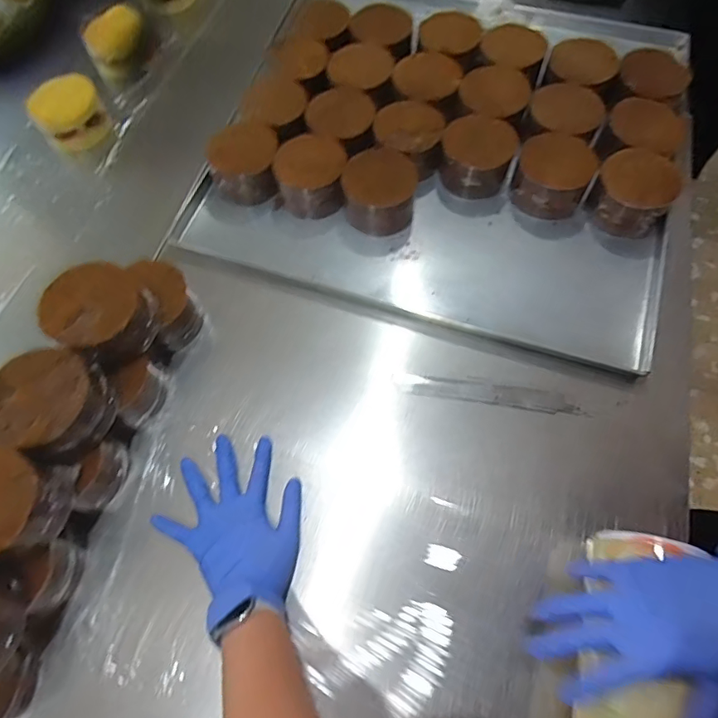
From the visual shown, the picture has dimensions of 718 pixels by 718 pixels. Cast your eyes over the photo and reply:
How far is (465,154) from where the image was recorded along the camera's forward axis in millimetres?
632

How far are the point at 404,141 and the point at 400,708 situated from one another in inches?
26.00

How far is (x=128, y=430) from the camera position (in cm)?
55.0

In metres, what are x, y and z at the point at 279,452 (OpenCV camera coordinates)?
(-0.088, 0.104, 0.549)

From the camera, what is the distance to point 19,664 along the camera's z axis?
17.48 inches

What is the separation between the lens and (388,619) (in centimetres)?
46.5

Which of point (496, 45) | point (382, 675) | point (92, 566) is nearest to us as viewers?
point (382, 675)

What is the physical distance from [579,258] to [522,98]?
23.8 centimetres

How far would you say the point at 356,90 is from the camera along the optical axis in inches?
27.07

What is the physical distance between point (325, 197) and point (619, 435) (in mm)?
449

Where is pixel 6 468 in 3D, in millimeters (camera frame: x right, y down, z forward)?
(-302, 93, 422)

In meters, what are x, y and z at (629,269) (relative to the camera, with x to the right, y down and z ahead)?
(0.340, -0.113, 0.618)

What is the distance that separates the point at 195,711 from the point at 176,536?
0.16m

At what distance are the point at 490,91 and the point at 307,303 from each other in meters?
0.39

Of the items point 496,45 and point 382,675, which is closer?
point 382,675

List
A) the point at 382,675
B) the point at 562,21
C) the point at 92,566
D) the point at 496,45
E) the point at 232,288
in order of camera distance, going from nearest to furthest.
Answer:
the point at 382,675
the point at 92,566
the point at 232,288
the point at 496,45
the point at 562,21

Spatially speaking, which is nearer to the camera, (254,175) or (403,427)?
(403,427)

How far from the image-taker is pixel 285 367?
23.54 inches

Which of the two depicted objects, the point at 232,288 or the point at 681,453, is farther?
the point at 232,288

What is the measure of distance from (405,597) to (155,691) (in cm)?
24.7

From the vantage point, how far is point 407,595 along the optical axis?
479 mm

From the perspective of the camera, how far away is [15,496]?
0.41 m

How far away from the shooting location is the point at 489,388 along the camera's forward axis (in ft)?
1.86
